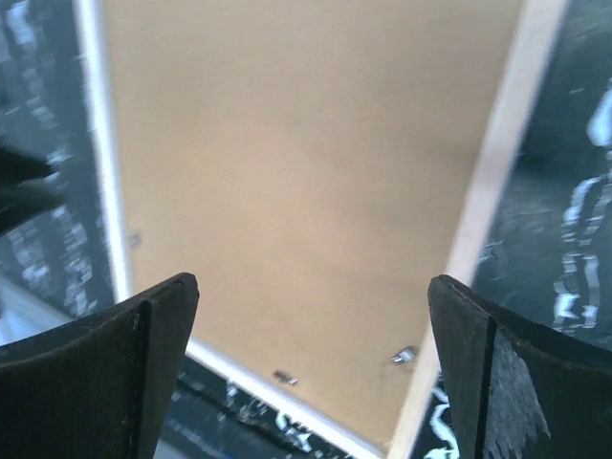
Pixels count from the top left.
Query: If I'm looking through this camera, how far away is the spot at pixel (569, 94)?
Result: Around 0.188 metres.
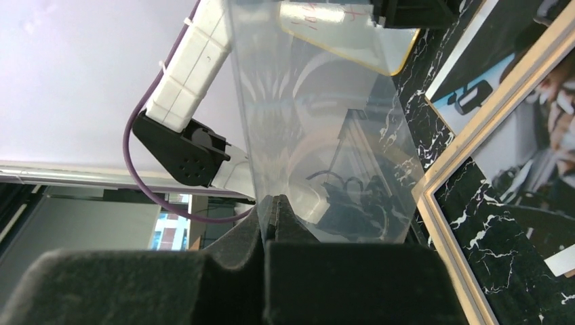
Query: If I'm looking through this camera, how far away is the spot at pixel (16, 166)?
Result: Around 0.766 metres.
